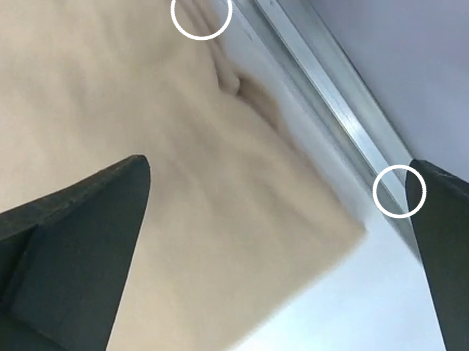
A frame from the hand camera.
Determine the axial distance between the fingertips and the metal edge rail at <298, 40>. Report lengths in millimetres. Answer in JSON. {"value_mm": 93}
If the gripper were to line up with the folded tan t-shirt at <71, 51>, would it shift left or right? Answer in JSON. {"value": "left"}
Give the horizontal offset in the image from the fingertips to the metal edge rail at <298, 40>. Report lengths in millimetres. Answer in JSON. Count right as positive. {"right_mm": 10}
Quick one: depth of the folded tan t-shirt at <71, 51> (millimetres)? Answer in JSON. {"value_mm": 205}
